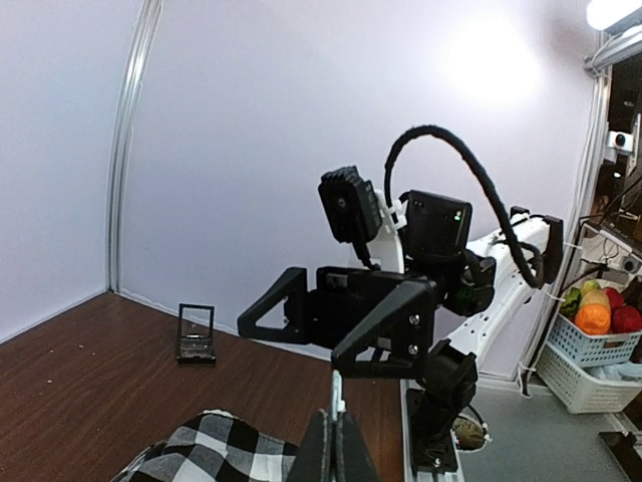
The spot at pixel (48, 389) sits 357 mm from the camera.
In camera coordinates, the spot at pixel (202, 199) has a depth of 687 mm.
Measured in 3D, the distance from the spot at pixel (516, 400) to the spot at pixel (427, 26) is 774 mm.
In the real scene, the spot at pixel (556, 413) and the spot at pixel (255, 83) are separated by 922 mm, point to point.
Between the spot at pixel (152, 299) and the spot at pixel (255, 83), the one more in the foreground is the spot at pixel (255, 83).
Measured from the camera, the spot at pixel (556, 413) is 540 mm away.
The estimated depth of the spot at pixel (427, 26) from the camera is 544 mm.
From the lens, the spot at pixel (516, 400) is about 585 mm away.
